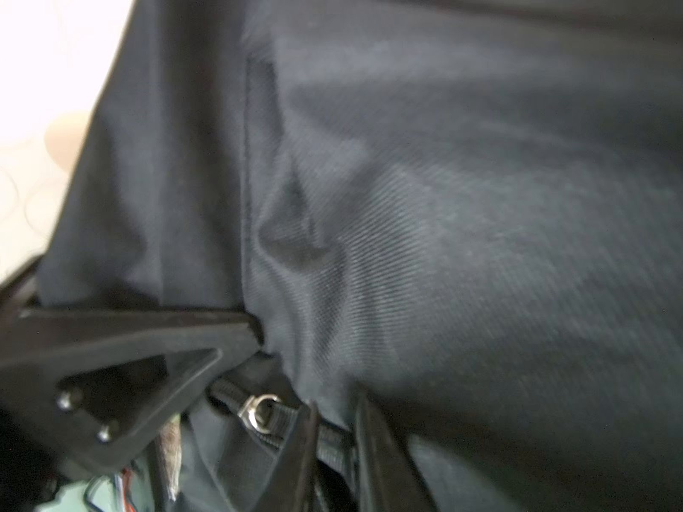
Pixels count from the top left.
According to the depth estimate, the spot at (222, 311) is 4.5 inches from the camera.
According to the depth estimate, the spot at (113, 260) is 4.1 inches from the camera.
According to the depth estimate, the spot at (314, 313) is 3.8 inches from the camera.
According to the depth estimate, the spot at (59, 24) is 14.0 inches from the camera.
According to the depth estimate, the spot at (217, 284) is 4.4 inches from the camera.
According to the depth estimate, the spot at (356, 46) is 2.4 inches from the camera.
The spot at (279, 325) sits 4.3 inches from the camera.
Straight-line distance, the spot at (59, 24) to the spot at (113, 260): 18.1 inches.
